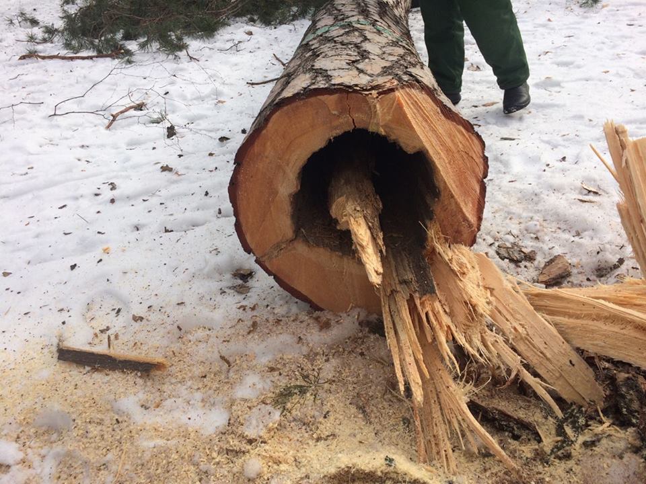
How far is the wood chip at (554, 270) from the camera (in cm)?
185.4
